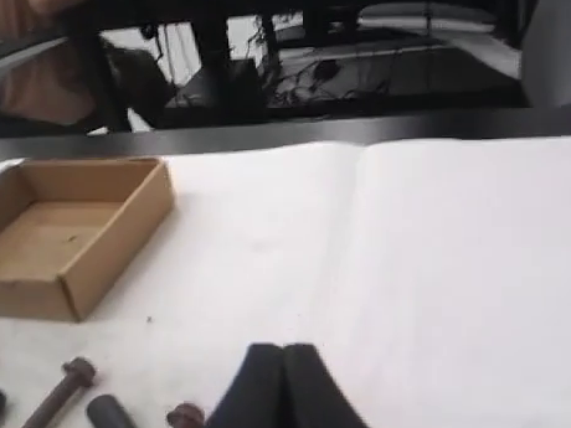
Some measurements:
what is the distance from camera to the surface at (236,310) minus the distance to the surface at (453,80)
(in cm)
-190.1 cm
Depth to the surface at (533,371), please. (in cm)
30.9 cm
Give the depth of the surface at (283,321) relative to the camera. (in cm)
36.9 cm
